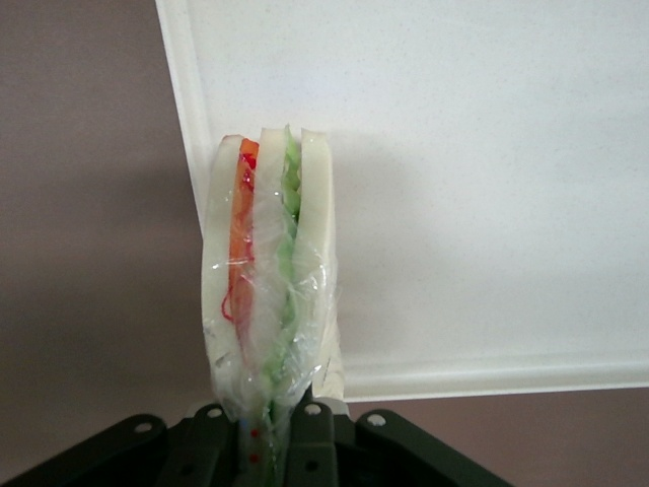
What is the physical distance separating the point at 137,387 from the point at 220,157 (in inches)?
7.63

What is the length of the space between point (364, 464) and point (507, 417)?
0.202 m

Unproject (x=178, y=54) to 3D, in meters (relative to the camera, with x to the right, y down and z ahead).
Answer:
(-0.074, -0.097, 0.194)

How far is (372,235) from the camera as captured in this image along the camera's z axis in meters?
0.222

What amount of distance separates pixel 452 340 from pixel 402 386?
0.146 ft

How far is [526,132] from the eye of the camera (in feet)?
0.662

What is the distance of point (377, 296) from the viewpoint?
0.769 ft

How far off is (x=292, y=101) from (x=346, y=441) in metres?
0.160

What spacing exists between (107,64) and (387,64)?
0.142m

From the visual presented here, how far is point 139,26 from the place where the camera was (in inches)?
7.62

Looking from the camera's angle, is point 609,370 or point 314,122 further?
point 609,370

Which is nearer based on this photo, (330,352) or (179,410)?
(330,352)

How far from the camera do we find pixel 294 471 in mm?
84

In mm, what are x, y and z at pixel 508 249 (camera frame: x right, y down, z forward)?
(103, 0, 223)

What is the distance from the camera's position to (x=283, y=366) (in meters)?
0.117

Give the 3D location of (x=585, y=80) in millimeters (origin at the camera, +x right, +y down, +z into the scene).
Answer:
(128, -83, 193)

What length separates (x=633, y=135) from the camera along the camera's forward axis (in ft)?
0.659

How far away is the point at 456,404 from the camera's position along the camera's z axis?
26.2cm

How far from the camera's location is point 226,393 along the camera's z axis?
118 mm

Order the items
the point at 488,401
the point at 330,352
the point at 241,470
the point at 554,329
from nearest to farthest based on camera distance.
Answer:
the point at 241,470 < the point at 330,352 < the point at 554,329 < the point at 488,401

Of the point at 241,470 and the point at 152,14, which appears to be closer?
the point at 241,470

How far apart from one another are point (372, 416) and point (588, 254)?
7.08 inches

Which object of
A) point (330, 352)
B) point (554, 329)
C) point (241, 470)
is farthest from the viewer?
point (554, 329)
